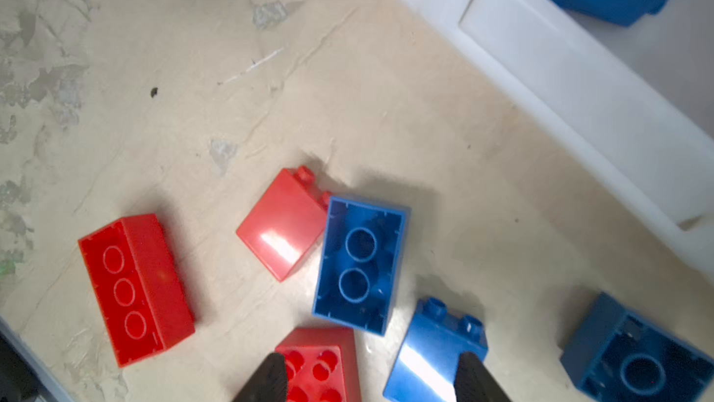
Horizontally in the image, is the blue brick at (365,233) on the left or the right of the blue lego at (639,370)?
left
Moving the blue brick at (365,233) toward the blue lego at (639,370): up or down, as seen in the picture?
down
